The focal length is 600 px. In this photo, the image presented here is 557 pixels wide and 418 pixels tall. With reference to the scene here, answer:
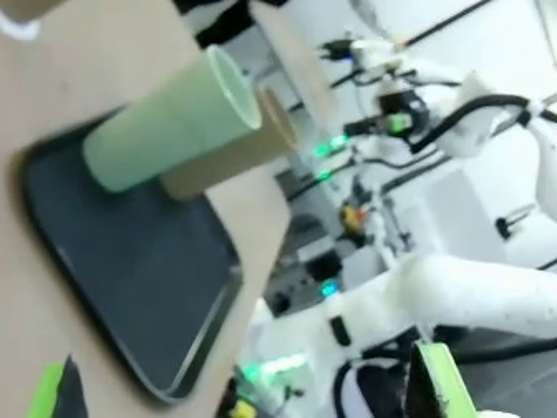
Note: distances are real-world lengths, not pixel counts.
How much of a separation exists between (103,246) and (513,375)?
4.087 meters

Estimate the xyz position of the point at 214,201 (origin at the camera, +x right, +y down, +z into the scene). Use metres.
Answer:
(-0.088, -0.010, 0.834)

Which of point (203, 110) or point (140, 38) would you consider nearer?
point (203, 110)

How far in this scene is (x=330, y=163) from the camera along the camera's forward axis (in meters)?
2.399

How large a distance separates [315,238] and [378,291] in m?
1.560

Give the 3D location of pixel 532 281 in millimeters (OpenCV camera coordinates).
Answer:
(429, 125, 954)

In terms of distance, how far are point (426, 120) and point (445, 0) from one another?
3.357 metres

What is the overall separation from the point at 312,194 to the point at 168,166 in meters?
1.891

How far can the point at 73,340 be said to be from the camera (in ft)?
1.425

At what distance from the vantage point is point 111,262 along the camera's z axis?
0.526 metres

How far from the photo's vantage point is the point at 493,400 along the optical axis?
3970mm

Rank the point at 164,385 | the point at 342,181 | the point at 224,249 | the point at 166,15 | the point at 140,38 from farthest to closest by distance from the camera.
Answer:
1. the point at 342,181
2. the point at 166,15
3. the point at 140,38
4. the point at 224,249
5. the point at 164,385

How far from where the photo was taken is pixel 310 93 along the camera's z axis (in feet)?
7.890

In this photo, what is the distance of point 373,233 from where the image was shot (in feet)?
8.410

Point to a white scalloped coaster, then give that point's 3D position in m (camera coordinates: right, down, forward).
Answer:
(4, 19), at (-0.267, -0.185, 0.529)

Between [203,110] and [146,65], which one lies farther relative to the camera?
[146,65]

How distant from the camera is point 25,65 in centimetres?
53.4

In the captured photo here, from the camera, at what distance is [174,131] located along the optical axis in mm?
532

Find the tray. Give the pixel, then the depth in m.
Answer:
(148, 266), 0.587 m
